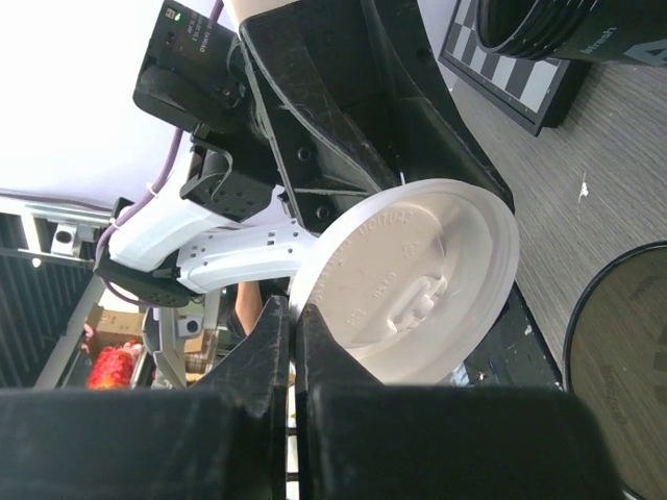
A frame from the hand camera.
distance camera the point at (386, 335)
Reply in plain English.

Looks like 16.9cm.

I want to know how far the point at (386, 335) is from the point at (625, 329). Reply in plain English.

~9.7cm

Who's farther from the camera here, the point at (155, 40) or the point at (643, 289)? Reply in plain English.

It's the point at (155, 40).

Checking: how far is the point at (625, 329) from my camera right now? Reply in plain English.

18.4cm from the camera.

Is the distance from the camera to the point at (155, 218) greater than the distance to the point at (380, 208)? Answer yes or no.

yes

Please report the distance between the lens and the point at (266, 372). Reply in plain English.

Estimated at 8.5cm.

